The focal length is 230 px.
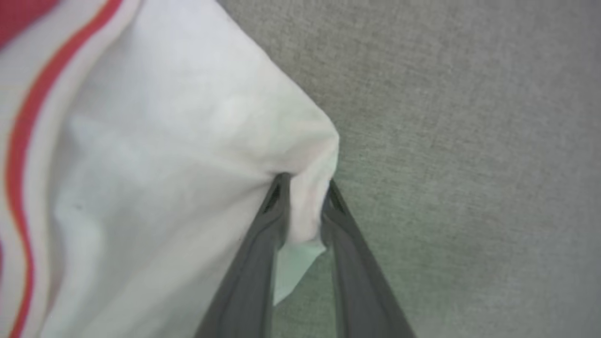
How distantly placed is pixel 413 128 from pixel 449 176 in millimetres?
28

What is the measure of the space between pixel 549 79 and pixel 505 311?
0.12 meters

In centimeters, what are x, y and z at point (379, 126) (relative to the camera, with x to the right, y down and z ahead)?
(3.1, -1.6, 9.0)

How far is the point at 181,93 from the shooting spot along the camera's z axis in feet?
0.26

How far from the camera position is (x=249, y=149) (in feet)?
0.27

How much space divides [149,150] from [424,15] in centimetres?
11.6

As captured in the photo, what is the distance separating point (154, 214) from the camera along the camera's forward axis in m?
0.08

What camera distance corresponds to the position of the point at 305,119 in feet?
0.27

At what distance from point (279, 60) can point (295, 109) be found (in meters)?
0.02

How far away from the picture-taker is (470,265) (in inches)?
4.24

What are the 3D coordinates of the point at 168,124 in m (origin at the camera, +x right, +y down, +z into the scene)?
(-0.046, -0.015, 0.079)

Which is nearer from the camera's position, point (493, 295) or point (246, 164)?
point (246, 164)

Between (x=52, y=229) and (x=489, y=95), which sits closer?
(x=52, y=229)

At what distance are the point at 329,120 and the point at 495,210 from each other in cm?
9.3

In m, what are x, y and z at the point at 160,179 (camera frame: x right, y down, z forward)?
(-0.050, 0.004, 0.082)

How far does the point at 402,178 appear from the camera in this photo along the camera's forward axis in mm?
94

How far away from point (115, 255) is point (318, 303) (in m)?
0.08

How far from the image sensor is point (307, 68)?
0.08 m

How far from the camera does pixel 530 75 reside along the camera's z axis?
0.10 meters

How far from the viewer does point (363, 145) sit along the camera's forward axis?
0.09 metres
